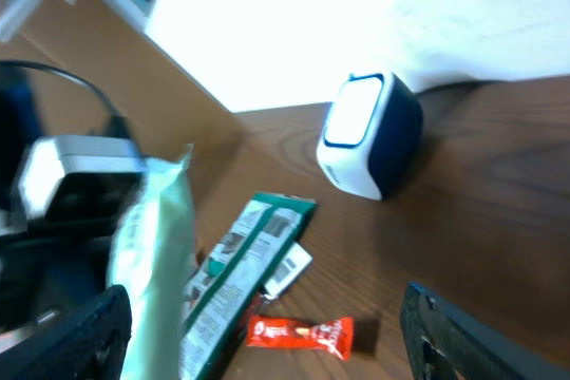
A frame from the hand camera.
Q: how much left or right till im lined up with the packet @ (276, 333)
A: Right: 0.6 inches
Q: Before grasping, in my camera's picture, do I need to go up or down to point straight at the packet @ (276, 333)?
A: Down
